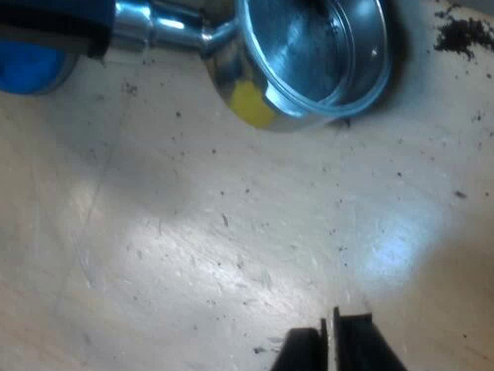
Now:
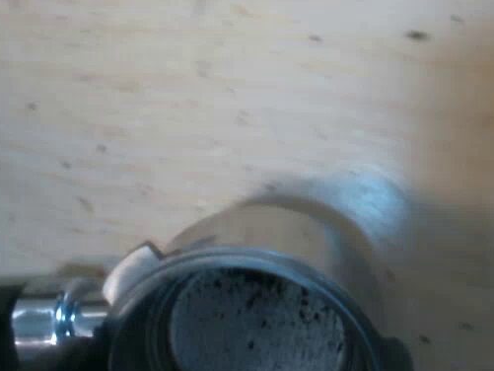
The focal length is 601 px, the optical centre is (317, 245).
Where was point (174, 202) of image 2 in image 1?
[277, 237]
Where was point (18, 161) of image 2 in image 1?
[191, 179]
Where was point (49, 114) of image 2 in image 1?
[221, 158]
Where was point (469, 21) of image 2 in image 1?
[491, 193]
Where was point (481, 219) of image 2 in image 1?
[460, 312]
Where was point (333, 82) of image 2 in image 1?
[399, 200]
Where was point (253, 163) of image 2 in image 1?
[334, 230]
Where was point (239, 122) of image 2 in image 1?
[333, 203]
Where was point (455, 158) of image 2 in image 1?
[456, 270]
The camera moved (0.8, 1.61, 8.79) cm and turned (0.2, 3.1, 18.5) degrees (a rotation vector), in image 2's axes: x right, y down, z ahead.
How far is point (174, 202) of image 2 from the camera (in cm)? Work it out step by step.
Same point in image 1: (277, 237)
Lens distortion: small
Corrected for the turn = (277, 237) rotated by (-0.2, -3.1, -18.5) degrees = (245, 257)
Parallax in x = 245 - 174 = 71 px
Pixels from centre = 245 - 317 = -72 px
Depth = (focal length * move right - pixels from centre * move ahead) / parallax = (601 * 0.8 - (-72) * 8.79) / 71 = (480.8 - (-632.88)) / 71 = 1113.68 / 71 = 15.7 cm
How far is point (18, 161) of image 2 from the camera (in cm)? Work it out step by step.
Same point in image 1: (191, 179)
Lens distortion: small
Corrected for the turn = (191, 179) rotated by (-0.2, -3.1, -18.5) degrees = (143, 229)
Parallax in x = 143 - 18 = 125 px
Pixels from centre = 143 - 317 = -174 px
Depth = (focal length * move right - pixels from centre * move ahead) / parallax = (601 * 0.8 - (-174) * 8.79) / 125 = (480.8 - (-1529.46)) / 125 = 2010.26 / 125 = 16.1 cm
